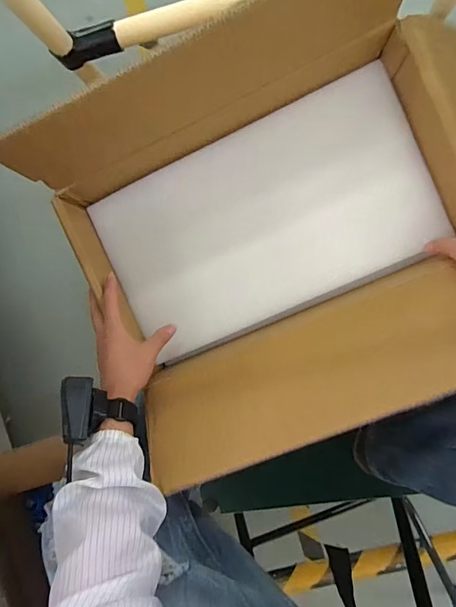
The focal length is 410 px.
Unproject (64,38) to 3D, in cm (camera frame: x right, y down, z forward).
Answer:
(-18.5, -29.9, 46.4)

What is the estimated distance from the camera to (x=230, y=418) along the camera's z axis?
18.36 inches

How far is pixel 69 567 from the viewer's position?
1.142ft

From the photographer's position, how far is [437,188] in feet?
1.828

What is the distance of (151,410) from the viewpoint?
0.514 meters

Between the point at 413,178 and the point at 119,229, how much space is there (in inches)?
16.35

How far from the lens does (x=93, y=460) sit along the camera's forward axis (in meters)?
0.416

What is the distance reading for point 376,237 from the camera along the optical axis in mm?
569

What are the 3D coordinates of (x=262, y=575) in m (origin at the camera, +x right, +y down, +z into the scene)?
(0.044, 0.344, 0.513)

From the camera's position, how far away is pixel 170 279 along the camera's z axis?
61.2 cm

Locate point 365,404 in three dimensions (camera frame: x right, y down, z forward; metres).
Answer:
(0.147, 0.108, 0.442)

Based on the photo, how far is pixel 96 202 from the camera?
0.614 meters

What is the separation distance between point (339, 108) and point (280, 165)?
0.105 m

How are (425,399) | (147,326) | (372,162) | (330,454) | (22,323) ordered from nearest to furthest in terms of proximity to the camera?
(425,399)
(372,162)
(147,326)
(330,454)
(22,323)

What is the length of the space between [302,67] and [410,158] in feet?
0.611

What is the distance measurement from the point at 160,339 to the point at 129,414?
0.368 ft

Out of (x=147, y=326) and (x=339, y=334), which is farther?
(x=147, y=326)

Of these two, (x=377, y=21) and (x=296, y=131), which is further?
(x=296, y=131)

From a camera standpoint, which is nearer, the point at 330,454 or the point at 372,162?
the point at 372,162

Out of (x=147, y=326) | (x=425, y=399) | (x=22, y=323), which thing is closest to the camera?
(x=425, y=399)

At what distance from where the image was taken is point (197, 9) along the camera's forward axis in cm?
45.1

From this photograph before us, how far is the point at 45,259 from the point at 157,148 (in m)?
0.619

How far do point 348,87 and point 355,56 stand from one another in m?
0.036
